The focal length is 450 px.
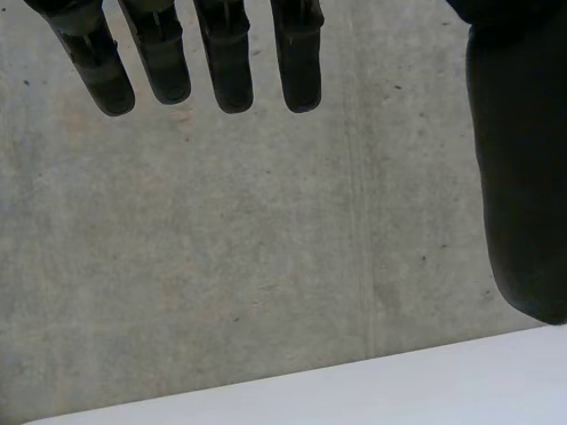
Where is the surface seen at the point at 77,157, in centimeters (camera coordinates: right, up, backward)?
(-28.4, 7.6, -63.5)

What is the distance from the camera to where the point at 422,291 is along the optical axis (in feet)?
2.370

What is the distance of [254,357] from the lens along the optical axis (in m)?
0.691

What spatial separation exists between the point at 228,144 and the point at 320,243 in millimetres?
204

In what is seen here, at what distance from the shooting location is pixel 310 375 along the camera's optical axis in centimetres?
68.3

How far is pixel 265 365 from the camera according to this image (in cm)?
69.5

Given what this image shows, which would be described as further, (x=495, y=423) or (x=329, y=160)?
(x=329, y=160)

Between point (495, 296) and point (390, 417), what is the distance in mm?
319

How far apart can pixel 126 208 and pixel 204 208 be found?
0.108 meters

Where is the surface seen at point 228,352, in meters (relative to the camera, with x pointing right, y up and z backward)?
(-0.085, -0.215, -0.685)

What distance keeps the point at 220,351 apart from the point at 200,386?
2.45 inches

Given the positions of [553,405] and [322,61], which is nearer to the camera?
[553,405]

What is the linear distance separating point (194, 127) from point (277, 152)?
0.123 m

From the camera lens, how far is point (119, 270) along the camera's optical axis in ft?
2.146

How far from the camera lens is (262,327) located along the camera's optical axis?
689 mm

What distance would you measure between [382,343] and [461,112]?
0.394 meters

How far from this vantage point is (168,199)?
2.150 feet

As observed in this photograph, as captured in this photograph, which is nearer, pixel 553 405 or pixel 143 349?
pixel 553 405

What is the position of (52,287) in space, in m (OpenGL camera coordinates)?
(-0.327, -0.106, -0.644)

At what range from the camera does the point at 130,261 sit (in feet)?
2.149

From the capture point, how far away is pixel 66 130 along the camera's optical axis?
0.631 m
